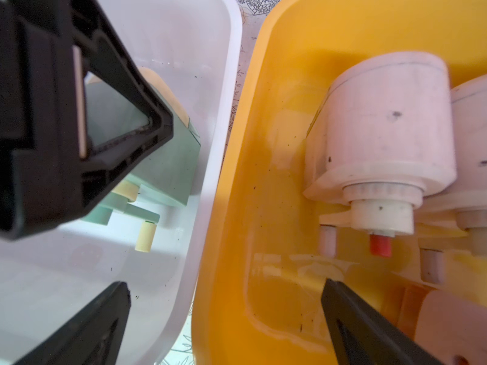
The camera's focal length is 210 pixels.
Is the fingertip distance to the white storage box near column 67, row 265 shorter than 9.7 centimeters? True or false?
False
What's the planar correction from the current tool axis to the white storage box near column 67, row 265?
Left 13.8 centimeters, down 5.4 centimeters
